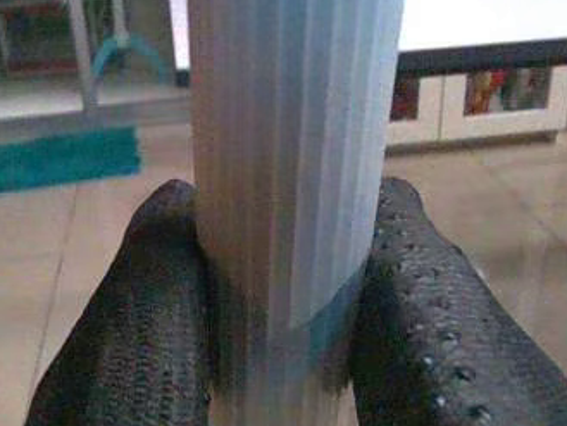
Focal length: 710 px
How far back from the lens is pixel (28, 423)?
=> approx. 0.061 metres
So is the ribbed blue handle at pixel (304, 97) further from the camera than 0.2 metres, would you say?
=> nope
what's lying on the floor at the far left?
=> It's a teal mat or rug.
What's the z-distance of pixel (242, 335) from the camera?
=> approx. 0.080 metres
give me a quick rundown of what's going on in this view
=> Two black textured gripper fingers are holding an upright, translucent ribbed cylinder with a bluish tint. Behind it is a tiled floor with a teal mat on the left and a white cabinet with paned doors on the right. The image is a bit blurry and the room looks like an indoor living space.
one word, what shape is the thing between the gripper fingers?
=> Cylindrical
